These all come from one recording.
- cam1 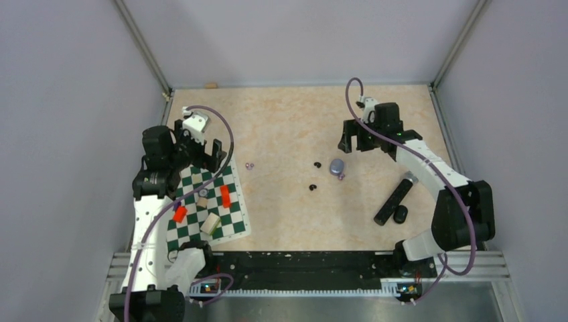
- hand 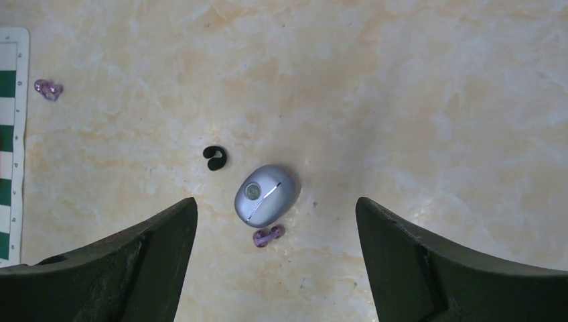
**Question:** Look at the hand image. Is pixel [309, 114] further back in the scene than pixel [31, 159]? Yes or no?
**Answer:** no

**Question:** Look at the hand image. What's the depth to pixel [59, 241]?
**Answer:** 37 centimeters

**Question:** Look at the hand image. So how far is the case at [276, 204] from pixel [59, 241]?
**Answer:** 31 centimeters

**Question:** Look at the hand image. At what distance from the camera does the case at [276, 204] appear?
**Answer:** 27 centimeters

